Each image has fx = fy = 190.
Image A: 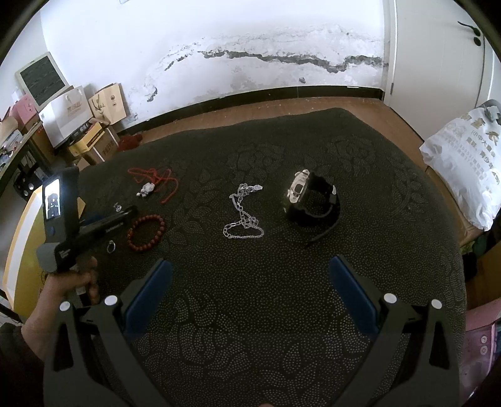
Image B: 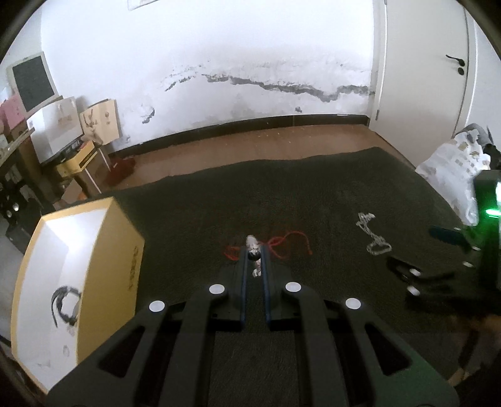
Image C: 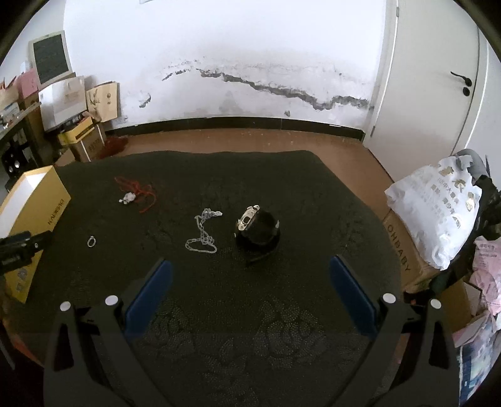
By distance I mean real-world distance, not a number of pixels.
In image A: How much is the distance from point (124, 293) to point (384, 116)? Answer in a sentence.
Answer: That's roughly 166.6 cm.
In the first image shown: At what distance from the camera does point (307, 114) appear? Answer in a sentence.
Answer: That's 37.3 cm.
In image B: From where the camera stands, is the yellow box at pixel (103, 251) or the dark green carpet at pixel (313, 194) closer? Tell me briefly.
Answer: Going with the yellow box.
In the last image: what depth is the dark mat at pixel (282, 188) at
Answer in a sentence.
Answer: The depth is 37.7 cm.
